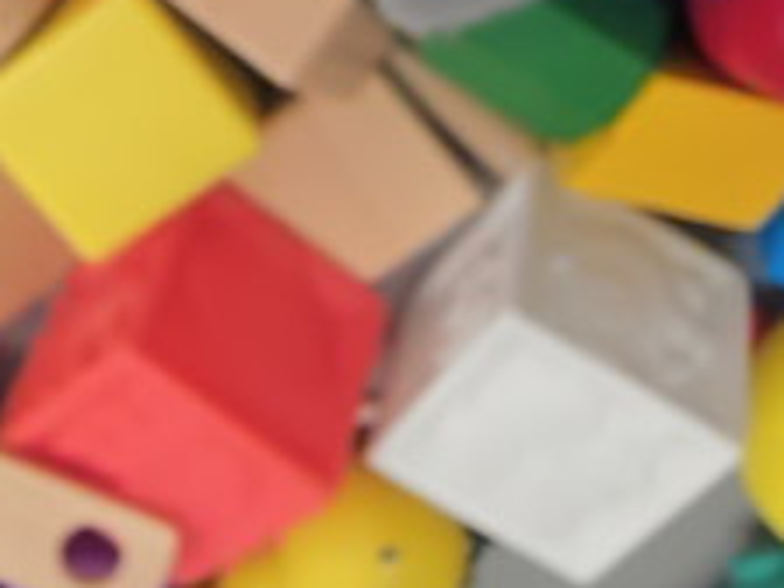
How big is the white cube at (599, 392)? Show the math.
Actual span: about 7.6 cm
Edge pixels: (418, 293), (734, 466)
Span in the image = sqrt((734 - 418)^2 + (466 - 293)^2) = 360 px
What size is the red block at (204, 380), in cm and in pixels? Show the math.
Actual span: about 6.6 cm
Edge pixels: (117, 493), (311, 245)
Span in the image = sqrt((311 - 117)^2 + (493 - 245)^2) = 315 px
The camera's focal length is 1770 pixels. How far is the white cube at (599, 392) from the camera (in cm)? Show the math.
Distance = focal length * actual span / span in the image = 1770 * 7.6 / 360 = 37.4 cm
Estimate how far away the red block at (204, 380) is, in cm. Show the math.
Distance = focal length * actual span / span in the image = 1770 * 6.6 / 315 = 37.1 cm
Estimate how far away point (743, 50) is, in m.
0.333
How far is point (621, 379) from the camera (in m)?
0.342
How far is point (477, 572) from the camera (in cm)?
43.2
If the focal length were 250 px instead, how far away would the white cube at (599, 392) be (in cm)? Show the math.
Distance = focal length * actual span / span in the image = 250 * 7.6 / 360 = 5.3 cm
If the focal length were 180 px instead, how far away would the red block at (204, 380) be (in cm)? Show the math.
Distance = focal length * actual span / span in the image = 180 * 6.6 / 315 = 3.8 cm
